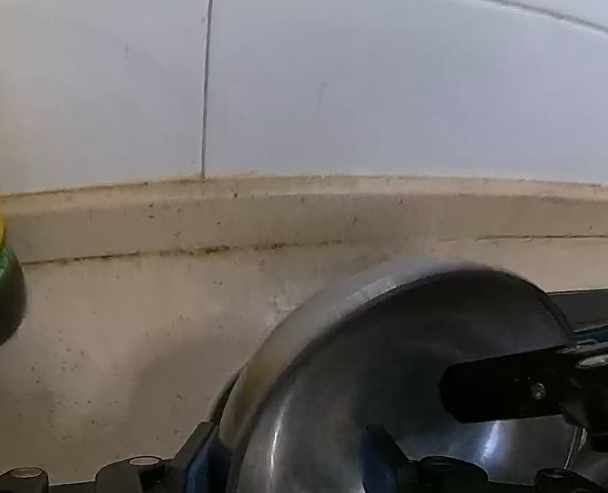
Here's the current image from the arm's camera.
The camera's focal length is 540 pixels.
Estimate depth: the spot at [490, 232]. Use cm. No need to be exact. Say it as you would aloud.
thirty-seven centimetres
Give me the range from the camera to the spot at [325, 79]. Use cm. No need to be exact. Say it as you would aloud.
twenty-seven centimetres
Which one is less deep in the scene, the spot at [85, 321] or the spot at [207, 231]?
the spot at [85, 321]
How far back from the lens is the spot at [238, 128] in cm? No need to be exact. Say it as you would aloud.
twenty-eight centimetres
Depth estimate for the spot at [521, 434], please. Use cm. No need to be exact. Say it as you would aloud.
sixteen centimetres
